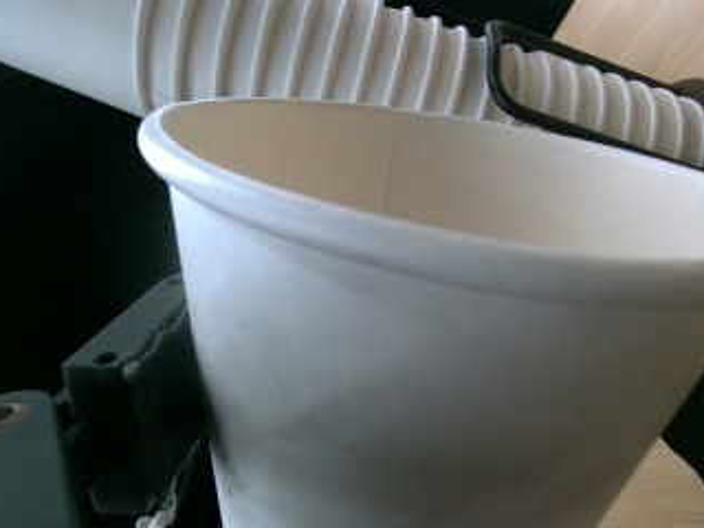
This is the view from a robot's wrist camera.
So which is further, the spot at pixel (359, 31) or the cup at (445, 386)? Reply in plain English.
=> Between the spot at pixel (359, 31) and the cup at (445, 386), the greater distance from the camera belongs to the spot at pixel (359, 31).
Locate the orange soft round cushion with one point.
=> I can't spot any orange soft round cushion.
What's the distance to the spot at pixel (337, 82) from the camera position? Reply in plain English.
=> Measured from the camera, the spot at pixel (337, 82) is 0.206 m away.
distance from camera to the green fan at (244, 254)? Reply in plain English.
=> I don't see the green fan anywhere in the frame.
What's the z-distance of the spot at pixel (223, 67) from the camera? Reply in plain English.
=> The spot at pixel (223, 67) is at a depth of 0.203 m.
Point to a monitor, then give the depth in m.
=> I don't see the monitor anywhere in the frame.
